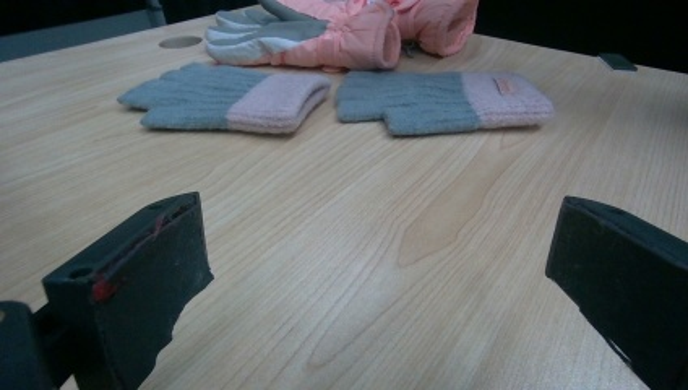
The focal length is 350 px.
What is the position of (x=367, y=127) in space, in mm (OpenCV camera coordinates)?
(17, -50, 258)

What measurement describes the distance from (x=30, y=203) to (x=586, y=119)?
37.3 cm

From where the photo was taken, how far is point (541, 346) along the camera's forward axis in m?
0.131

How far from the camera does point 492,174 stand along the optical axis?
0.213m

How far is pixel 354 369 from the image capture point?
0.125 meters

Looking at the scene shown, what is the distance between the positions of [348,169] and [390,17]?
0.186 m

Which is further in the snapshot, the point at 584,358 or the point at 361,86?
the point at 361,86

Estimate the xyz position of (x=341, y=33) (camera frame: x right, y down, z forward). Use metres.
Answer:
(-0.002, -0.147, 0.318)

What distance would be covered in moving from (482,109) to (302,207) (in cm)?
15.6

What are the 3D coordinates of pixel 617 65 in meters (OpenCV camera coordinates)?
(0.277, -0.131, 0.354)

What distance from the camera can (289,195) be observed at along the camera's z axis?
199mm

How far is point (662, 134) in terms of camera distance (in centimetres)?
25.1

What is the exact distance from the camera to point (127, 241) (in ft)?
0.213

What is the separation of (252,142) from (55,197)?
11.7 centimetres

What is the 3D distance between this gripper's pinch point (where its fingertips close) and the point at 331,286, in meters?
0.052

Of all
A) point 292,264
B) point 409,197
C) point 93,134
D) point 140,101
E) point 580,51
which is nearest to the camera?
point 292,264

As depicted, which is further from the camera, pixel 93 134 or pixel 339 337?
pixel 93 134

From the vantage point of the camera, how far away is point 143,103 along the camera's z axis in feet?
0.905

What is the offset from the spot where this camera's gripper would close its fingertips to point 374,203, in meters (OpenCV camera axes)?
(0.007, -0.003, 0.080)

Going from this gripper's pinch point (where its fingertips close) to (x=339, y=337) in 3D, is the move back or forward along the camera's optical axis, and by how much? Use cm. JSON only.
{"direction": "forward", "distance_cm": 2.1}

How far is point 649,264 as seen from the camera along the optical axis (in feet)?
0.208

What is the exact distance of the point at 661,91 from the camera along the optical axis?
308 mm

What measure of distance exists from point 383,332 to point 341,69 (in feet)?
0.875

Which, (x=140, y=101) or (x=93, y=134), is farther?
(x=140, y=101)

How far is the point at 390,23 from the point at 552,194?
0.709ft

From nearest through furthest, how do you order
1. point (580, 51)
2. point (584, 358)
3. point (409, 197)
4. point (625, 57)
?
point (584, 358)
point (409, 197)
point (625, 57)
point (580, 51)

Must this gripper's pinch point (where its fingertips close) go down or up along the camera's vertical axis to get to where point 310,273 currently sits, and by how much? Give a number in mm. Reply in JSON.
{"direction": "down", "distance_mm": 27}
